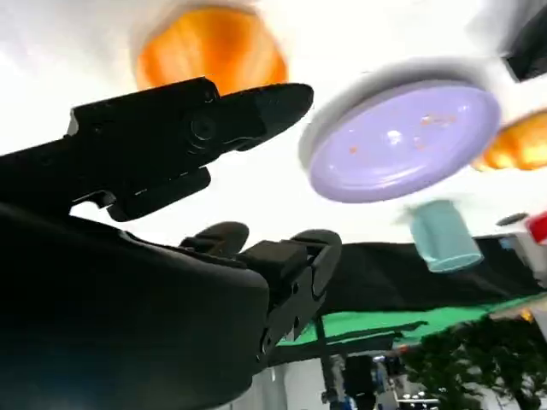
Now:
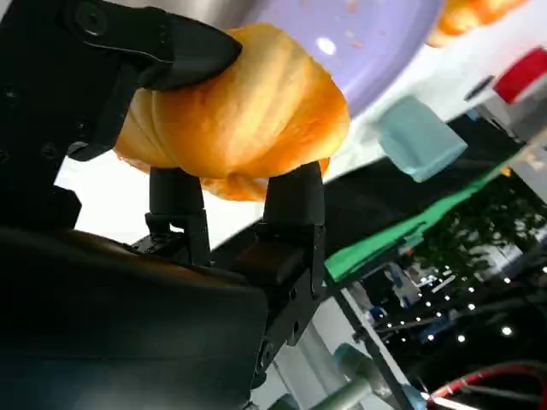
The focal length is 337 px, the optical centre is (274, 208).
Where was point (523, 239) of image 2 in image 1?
[526, 397]
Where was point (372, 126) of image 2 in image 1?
[408, 213]
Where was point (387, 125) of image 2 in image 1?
[421, 215]
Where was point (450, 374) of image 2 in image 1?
out of view
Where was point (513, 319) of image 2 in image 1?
out of view
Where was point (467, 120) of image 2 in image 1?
[496, 244]
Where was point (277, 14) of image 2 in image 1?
[373, 108]
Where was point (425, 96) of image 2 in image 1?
[462, 206]
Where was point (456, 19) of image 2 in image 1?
[499, 157]
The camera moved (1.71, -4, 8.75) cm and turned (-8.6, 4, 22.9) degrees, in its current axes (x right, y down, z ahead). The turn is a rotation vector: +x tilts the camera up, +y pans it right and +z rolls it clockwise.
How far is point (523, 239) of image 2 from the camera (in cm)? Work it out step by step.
Match in image 1: (526, 397)
Lens distortion: small
Without the rotation = (526, 397) rotated by (8.6, -4, -22.9) degrees = (519, 234)
Disparity in y = 234 - 239 = -5 px, too small to triangulate
Estimated depth ~ 365.0 cm
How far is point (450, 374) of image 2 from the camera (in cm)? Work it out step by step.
Match in image 1: out of view, so can't triangulate
Estimated depth ~ 451.4 cm
